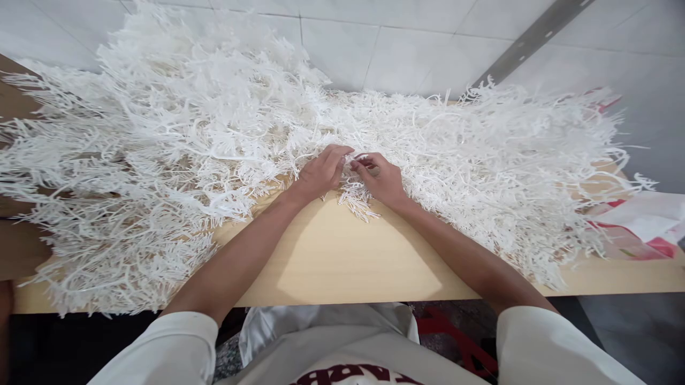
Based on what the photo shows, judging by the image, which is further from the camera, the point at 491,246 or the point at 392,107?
the point at 392,107

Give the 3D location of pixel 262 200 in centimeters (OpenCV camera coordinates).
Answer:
(-13.7, 1.9, 32.1)

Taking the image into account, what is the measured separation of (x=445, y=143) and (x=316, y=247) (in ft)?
1.149

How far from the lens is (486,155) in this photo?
11.54 inches

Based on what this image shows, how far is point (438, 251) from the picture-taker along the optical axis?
0.283m

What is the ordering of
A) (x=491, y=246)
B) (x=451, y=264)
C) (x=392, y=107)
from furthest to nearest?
(x=392, y=107) > (x=491, y=246) > (x=451, y=264)

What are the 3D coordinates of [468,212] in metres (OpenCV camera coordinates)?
(0.253, 0.049, 0.320)

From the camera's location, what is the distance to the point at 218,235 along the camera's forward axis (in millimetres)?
294

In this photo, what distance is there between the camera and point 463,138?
1.006 ft

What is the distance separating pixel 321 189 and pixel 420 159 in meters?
0.240

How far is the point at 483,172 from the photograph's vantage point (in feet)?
1.144

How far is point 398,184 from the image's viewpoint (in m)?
0.273

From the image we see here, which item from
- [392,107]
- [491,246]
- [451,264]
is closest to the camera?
[451,264]

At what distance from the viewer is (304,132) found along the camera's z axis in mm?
271

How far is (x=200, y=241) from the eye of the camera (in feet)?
0.929

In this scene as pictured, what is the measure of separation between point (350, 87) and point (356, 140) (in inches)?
10.20

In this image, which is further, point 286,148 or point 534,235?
point 534,235

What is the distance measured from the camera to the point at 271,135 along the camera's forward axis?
0.956ft

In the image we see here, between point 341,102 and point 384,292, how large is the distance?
0.537 meters

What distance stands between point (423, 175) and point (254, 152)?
0.305m

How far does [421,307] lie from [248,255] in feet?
3.962

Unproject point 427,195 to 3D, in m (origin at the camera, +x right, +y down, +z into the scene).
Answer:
(0.173, 0.006, 0.318)
